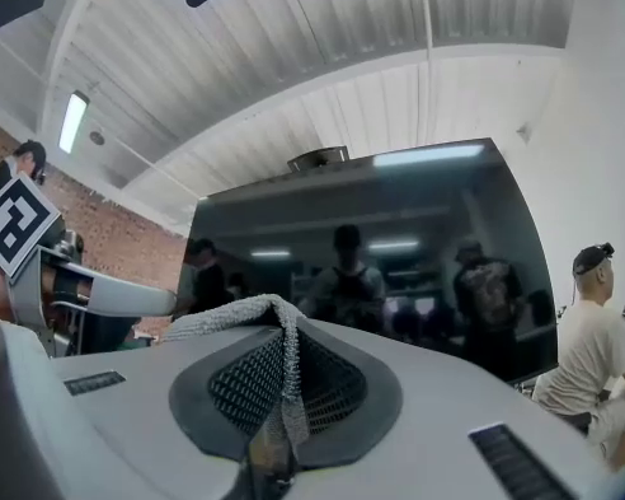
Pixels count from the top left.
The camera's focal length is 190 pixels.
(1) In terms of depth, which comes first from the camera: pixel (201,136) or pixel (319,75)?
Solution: pixel (319,75)
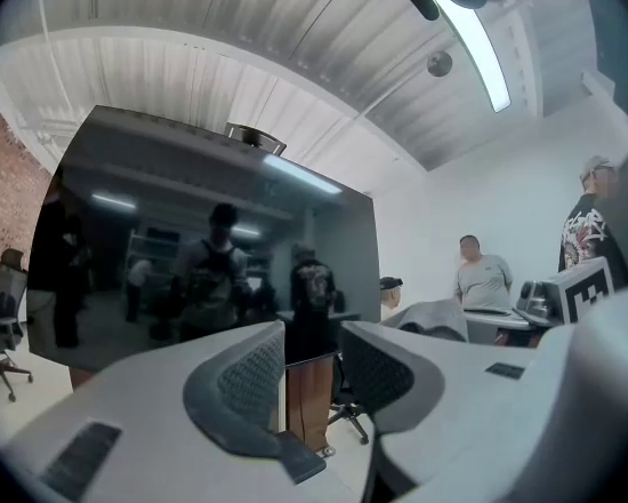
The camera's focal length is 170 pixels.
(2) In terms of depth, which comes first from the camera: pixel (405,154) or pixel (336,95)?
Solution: pixel (336,95)
